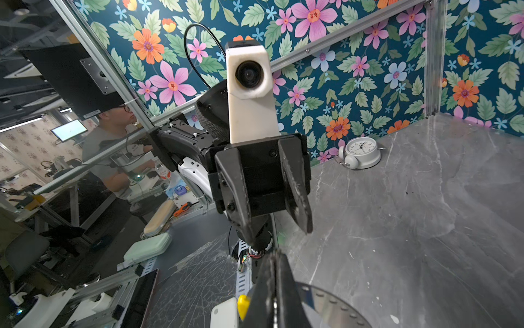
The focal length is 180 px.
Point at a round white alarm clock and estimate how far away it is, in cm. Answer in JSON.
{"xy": [361, 154], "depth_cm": 62.5}
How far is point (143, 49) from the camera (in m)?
0.571
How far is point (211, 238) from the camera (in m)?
0.642
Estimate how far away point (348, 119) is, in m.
0.759
